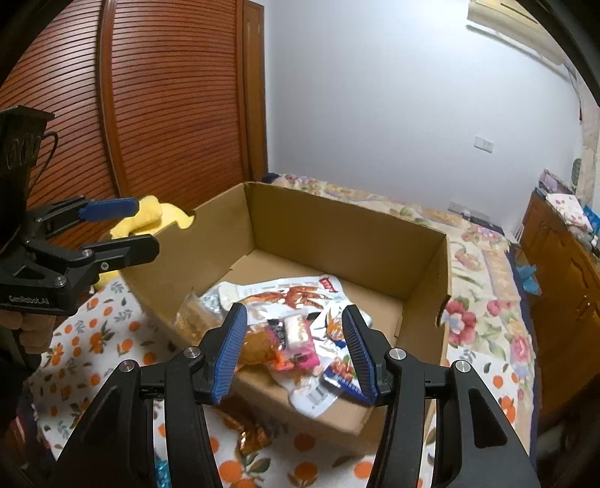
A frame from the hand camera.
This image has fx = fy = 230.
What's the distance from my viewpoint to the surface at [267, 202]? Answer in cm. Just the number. 34.5
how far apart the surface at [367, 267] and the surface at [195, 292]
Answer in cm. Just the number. 24.4
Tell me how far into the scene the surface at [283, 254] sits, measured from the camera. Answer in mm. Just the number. 382
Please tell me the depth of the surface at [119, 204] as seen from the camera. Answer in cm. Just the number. 16.3
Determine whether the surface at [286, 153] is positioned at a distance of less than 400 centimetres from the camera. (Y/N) Y
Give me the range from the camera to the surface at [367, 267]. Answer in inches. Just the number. 12.2
